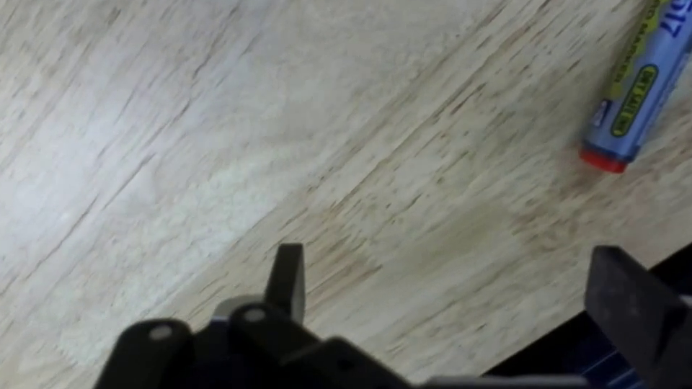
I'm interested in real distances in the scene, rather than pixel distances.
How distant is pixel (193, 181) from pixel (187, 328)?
Just about 5.0 in.
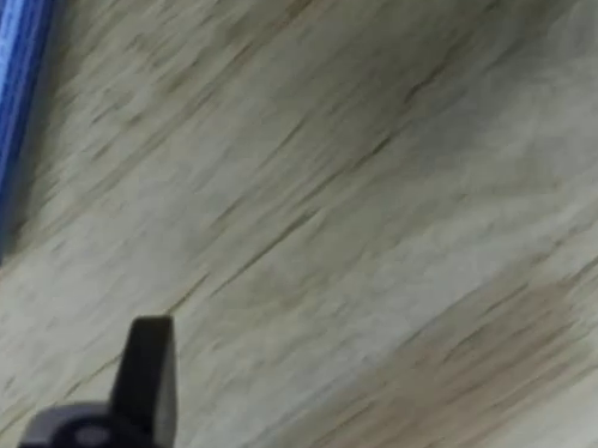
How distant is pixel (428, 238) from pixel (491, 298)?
Just about 1.2 in.
